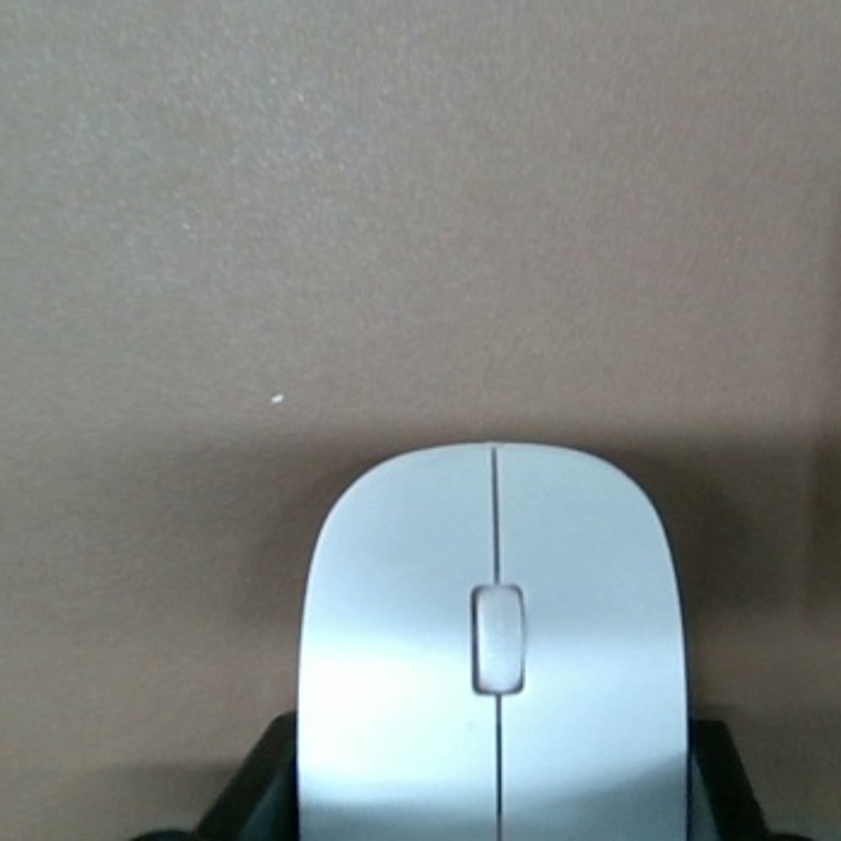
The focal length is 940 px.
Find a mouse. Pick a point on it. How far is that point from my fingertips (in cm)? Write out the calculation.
Where the fingertips would meet: at (498, 766), depth ≈ 16.4 cm
Mouse: at (492, 680), depth ≈ 13.5 cm
Ahead = object depth − fingertip depth = 13.5 − 16.4 = -2.9 cm
Right of the fingertips ≈ 0.1 cm
Down from the fingertips ≈ -2.3 cm
Total distance = √(ahead² + right² + down²) = √((-2.9)² + 0.1² + (-2.3)²) = 3.7 cm
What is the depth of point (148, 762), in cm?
15.2
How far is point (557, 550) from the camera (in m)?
0.14
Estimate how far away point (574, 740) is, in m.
0.14
